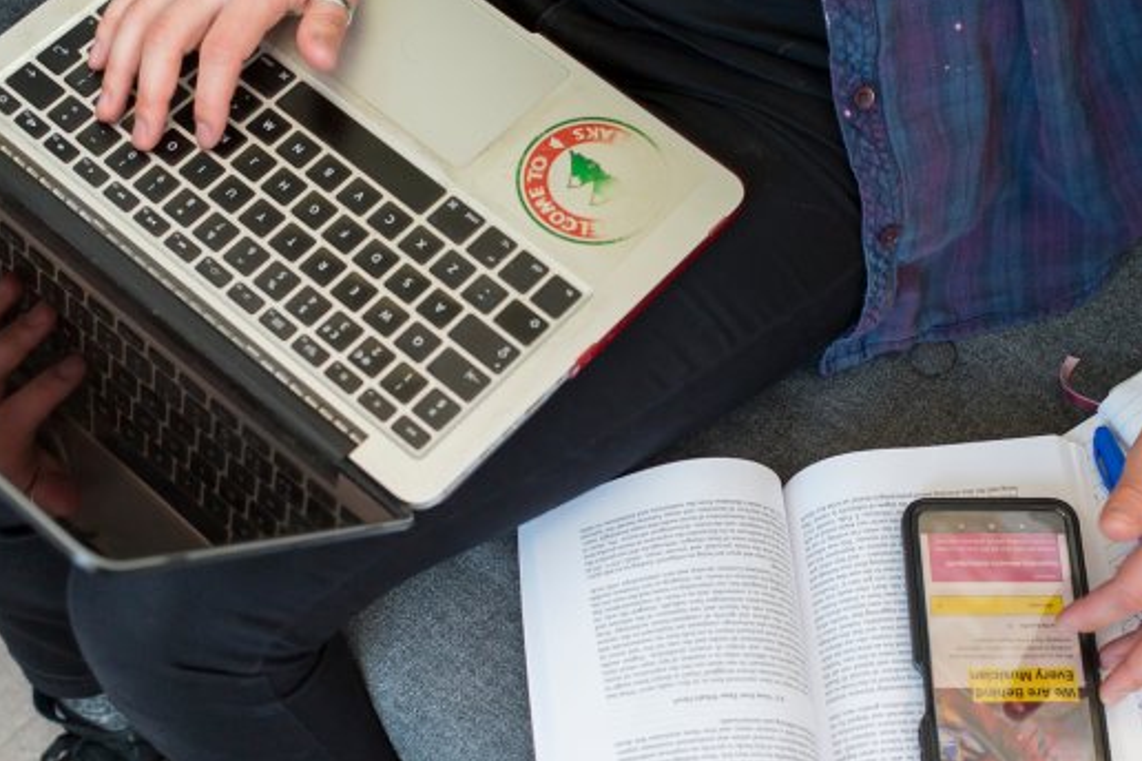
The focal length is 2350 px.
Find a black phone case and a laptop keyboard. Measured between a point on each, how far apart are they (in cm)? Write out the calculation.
Black phone case: at (926, 675), depth ≈ 105.1 cm
Laptop keyboard: at (308, 237), depth ≈ 101.7 cm
Offset across the image ≈ 33.3 cm
Depth offset = 105.1 - 101.7 = 3.4 cm
Total distance = sqrt(offset across the image^2 + depth offset^2) = sqrt(33.3^2 + 3.4^2) = 33.5 cm
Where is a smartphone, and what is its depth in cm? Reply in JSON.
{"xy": [1005, 680], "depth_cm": 105.0}
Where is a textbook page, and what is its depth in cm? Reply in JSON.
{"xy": [895, 689], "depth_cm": 106.2}
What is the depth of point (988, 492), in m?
1.11
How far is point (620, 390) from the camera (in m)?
1.05
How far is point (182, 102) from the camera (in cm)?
104.4
